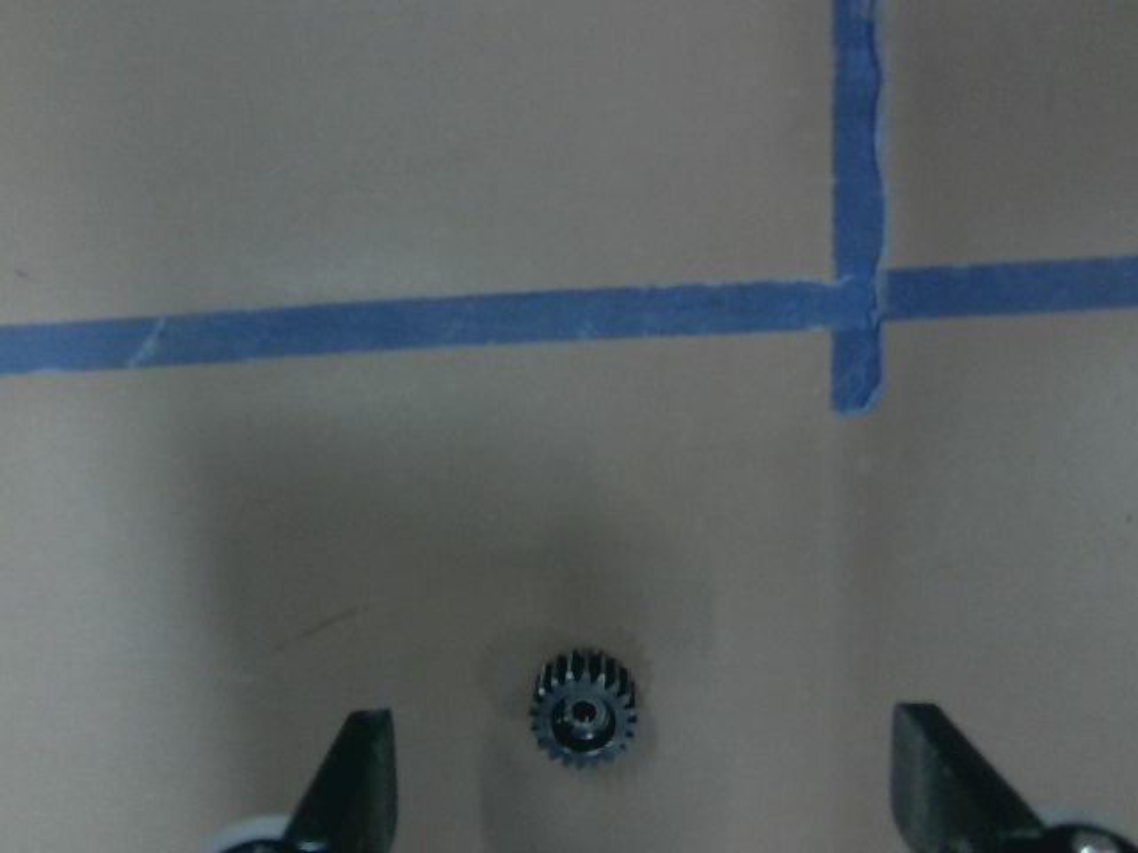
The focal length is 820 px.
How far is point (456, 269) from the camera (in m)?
0.15
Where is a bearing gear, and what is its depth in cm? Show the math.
Pixel: (582, 711)
Opposite edges: (583, 651), (583, 766)
Apparent size = 766 - 651 = 115 px
True size ≈ 2.2 cm
Distance = focal length × true size / apparent size = 820 × 2.2 / 115 = 15.7 cm
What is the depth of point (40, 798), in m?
0.17
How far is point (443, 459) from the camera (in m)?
0.15
